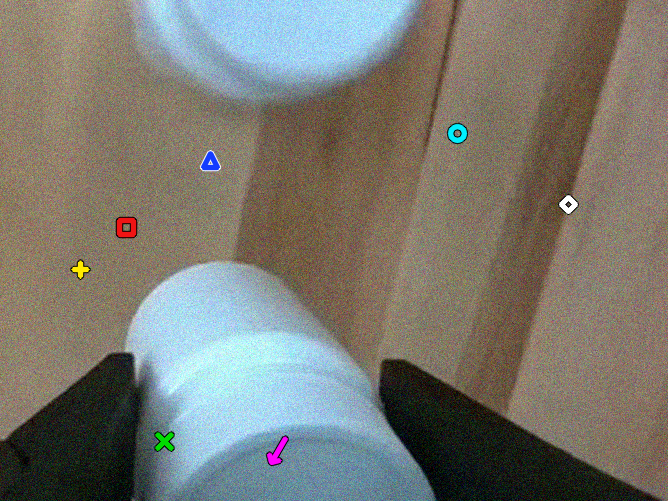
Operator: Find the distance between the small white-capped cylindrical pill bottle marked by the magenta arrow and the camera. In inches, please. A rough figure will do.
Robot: Around 3 inches.
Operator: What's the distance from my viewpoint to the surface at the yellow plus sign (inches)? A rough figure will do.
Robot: Around 6 inches.
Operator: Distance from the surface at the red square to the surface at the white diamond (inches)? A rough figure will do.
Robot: Around 5 inches.
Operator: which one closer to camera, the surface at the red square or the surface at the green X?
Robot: The surface at the green X.
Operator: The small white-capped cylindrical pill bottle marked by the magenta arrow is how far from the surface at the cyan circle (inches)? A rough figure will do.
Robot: Around 5 inches.
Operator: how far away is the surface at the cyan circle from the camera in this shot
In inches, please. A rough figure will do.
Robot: Around 7 inches.
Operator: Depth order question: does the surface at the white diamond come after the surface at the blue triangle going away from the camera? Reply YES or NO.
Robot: YES.
